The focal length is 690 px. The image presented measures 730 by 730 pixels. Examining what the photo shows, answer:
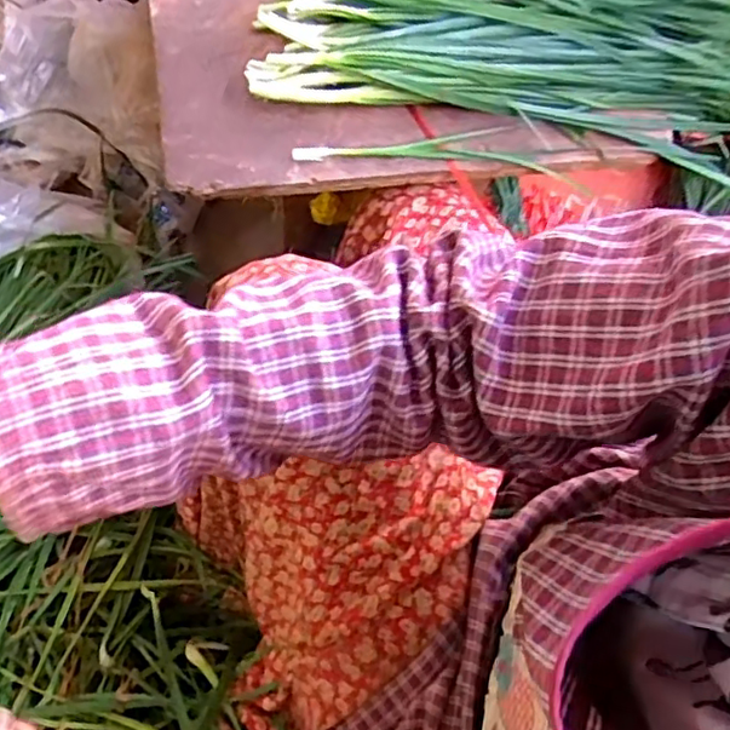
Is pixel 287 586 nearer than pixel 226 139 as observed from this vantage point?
Yes

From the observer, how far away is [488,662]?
411 millimetres

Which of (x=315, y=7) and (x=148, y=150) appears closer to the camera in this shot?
(x=315, y=7)

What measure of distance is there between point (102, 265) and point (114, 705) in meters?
0.533

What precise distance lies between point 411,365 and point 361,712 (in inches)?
9.72

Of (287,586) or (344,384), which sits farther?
(287,586)

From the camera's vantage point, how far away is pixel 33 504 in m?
0.246

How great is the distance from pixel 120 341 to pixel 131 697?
1.342 feet

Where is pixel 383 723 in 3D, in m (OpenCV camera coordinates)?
(0.010, 0.220, 0.425)

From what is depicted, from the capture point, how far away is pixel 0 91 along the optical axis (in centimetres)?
85.7

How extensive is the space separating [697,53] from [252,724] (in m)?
0.733

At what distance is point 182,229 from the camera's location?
0.965 metres

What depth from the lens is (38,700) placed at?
563mm

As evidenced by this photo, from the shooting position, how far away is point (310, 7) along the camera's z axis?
2.059ft

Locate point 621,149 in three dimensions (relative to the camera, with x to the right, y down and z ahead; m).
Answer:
(0.222, -0.190, 0.641)

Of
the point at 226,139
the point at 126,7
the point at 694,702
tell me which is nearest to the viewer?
the point at 694,702

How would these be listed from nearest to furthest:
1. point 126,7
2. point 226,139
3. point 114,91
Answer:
point 226,139 → point 126,7 → point 114,91

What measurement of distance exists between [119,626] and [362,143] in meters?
0.509

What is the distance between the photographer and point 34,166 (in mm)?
1016

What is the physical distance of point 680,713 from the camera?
0.844ft

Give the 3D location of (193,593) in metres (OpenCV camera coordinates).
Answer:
(-0.188, 0.249, 0.728)

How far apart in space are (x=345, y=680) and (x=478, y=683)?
0.081m

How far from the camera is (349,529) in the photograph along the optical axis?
0.430 m
